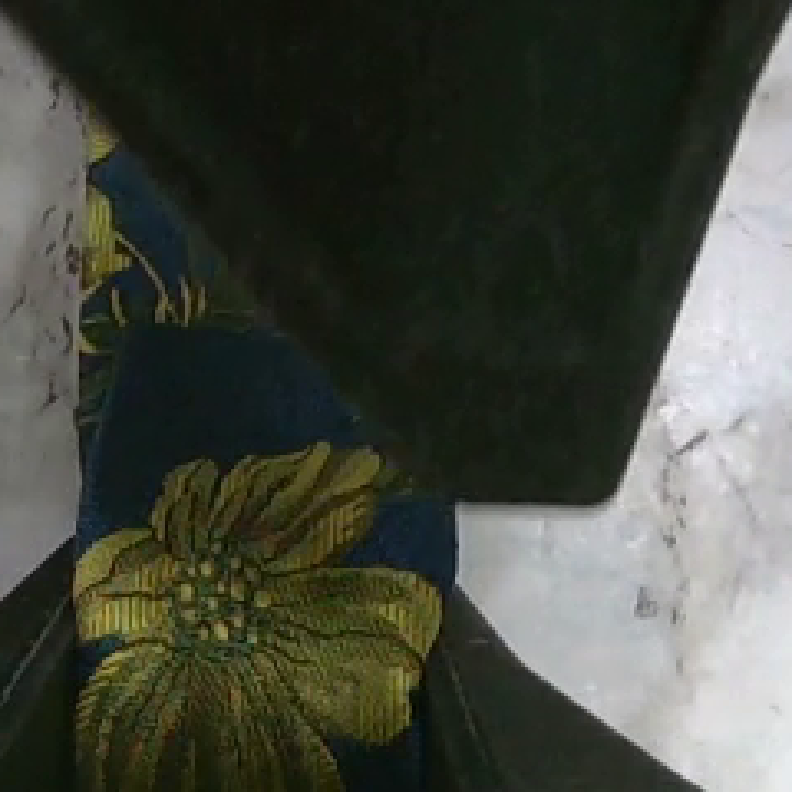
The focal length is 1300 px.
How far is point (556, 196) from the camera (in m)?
0.07
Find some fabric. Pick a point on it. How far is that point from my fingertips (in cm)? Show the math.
Where the fingertips would meet: at (260, 595), depth ≈ 14.9 cm
Fabric: at (265, 565), depth ≈ 11.1 cm
Forward = object depth - fingertip depth = 11.1 - 14.9 = -3.8 cm
Right of the fingertips ≈ 0.2 cm
Down from the fingertips ≈ -0.7 cm
Straight-line distance = √(forward² + right² + down²) = √((-3.8)² + 0.2² + (-0.7)²) = 3.9 cm
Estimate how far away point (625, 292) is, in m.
0.07
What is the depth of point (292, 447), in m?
0.12
